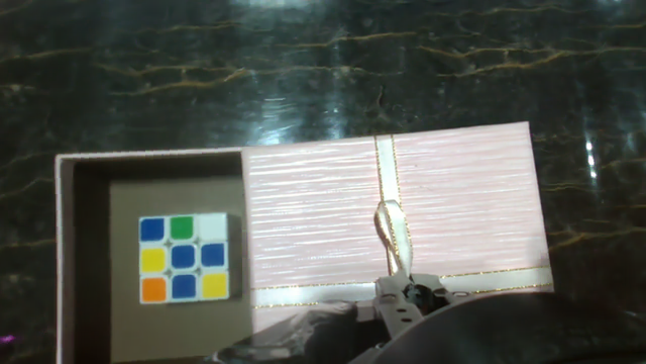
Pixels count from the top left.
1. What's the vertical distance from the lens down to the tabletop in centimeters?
36.3
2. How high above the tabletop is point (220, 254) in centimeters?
2.6
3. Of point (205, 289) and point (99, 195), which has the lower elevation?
point (99, 195)
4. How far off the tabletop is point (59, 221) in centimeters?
1.7
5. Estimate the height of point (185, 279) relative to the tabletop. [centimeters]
2.7
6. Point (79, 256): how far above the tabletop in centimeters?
0.0
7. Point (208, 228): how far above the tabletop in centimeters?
2.5
